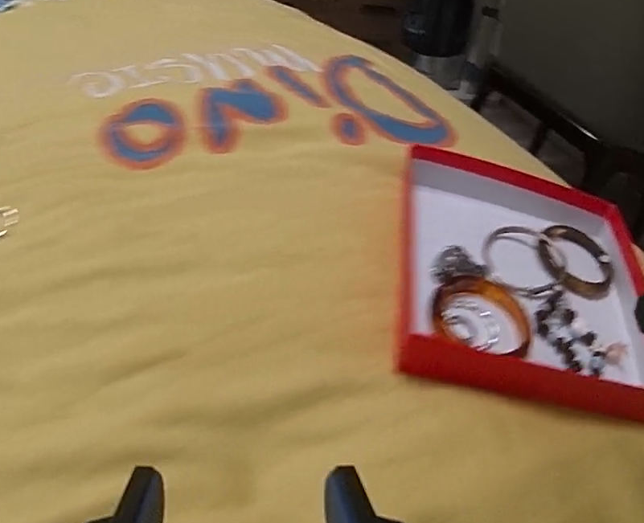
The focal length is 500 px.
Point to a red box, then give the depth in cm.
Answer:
[534,388], 26.9 cm

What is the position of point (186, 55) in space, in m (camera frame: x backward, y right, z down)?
(-0.571, -0.158, -0.267)

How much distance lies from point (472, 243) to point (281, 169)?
0.161 meters

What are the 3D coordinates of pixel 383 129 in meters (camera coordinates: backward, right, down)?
(-0.470, 0.062, -0.129)

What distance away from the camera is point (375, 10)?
174.2 centimetres

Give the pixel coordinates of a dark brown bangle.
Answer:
(586, 290)

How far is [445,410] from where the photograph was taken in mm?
260

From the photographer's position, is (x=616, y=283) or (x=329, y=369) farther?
(x=616, y=283)

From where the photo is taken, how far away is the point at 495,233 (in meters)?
0.386

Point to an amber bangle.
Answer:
(437, 314)

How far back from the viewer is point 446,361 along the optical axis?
0.875ft

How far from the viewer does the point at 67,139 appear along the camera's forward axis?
0.391m

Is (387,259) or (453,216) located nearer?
(387,259)

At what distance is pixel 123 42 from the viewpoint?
1.964 ft

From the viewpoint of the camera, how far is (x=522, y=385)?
10.57 inches

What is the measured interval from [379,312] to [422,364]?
49 mm

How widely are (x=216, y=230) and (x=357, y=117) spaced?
0.216 m

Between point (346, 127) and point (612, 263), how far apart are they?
270mm

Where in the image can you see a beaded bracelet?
[566, 338]

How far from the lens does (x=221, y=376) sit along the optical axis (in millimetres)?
253

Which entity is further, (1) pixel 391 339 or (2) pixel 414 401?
(1) pixel 391 339
